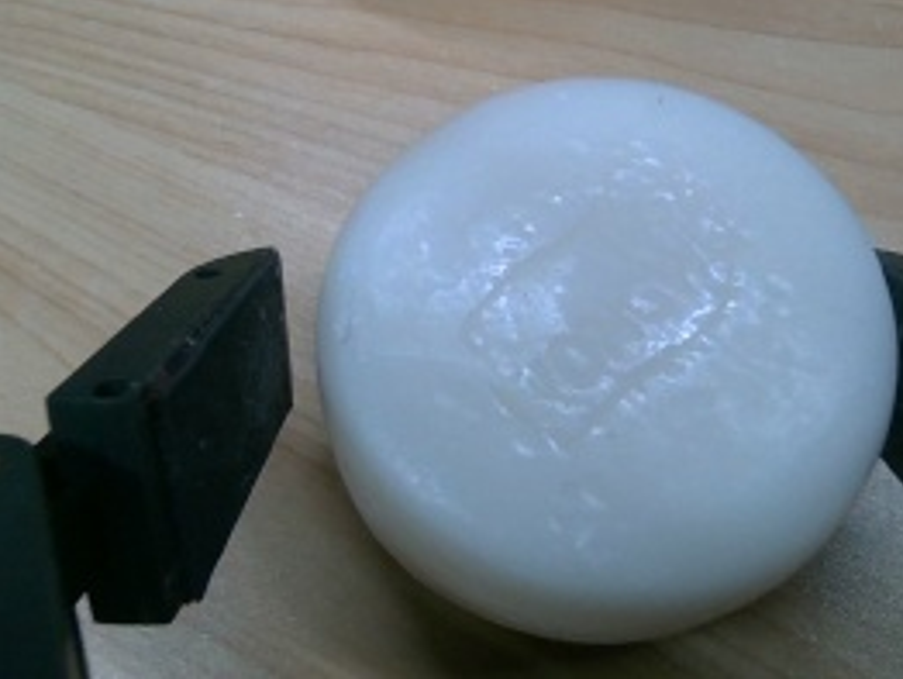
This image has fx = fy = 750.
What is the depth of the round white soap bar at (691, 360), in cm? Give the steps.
Physical size ≈ 5.8 cm
Edges: (322, 360), (894, 360)
Apparent size = 894 - 322 = 572 px
Depth = focal length × physical size / apparent size = 750 × 5.8 / 572 = 7.6 cm
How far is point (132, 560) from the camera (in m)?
0.06
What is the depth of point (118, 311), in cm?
12.0
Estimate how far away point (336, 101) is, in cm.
13.9
